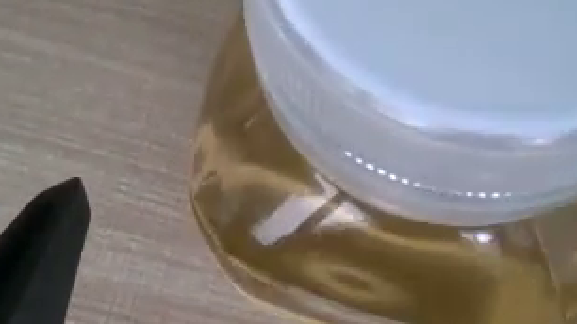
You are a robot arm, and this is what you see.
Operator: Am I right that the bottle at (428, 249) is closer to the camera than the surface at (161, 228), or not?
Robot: Yes.
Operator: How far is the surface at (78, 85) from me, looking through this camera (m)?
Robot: It's roughly 0.250 m from the lens.
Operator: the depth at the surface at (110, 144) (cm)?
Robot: Depth: 24.2 cm.
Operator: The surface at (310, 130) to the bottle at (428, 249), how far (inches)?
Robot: Just about 1.0 in.
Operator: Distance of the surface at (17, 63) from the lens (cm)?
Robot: Approximately 25.4 cm.
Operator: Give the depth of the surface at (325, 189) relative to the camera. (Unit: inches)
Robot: Looks like 3.3 in.
